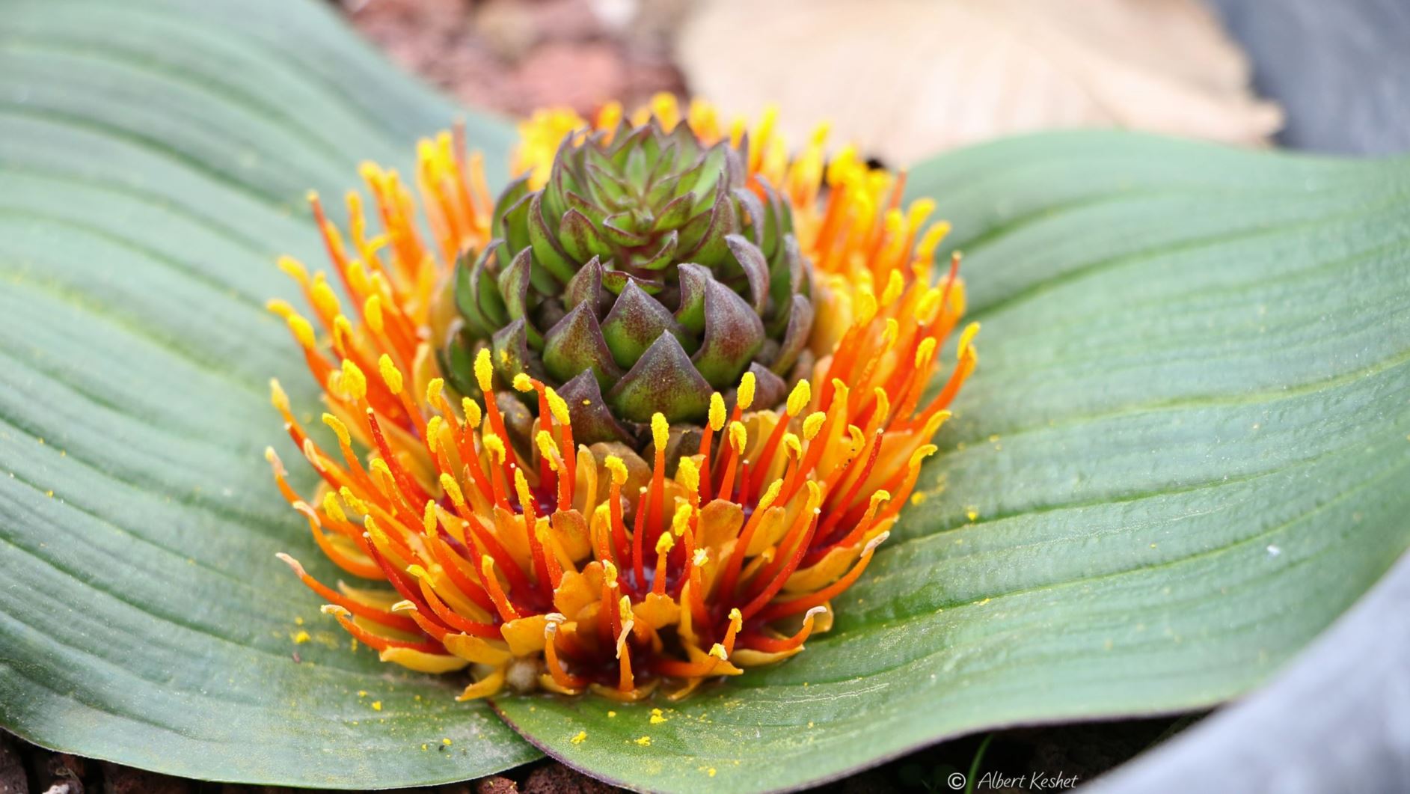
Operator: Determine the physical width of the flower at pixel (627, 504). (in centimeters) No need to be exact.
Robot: Approx. 6 cm.
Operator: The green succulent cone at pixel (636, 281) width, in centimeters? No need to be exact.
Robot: Approx. 3 cm.
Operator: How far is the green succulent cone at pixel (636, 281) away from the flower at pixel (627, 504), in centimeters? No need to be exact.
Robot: Approx. 2 cm.
